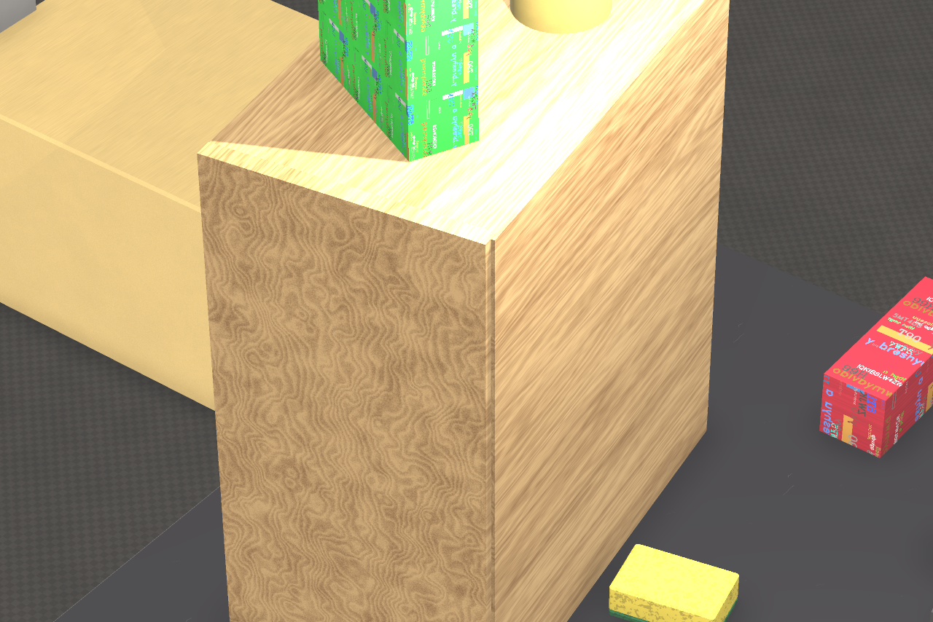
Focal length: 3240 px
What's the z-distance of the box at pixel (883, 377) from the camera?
10.2 feet.

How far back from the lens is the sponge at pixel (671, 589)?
9.6 feet or so.

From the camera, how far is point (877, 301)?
Point (877, 301) sits about 14.1 feet away.

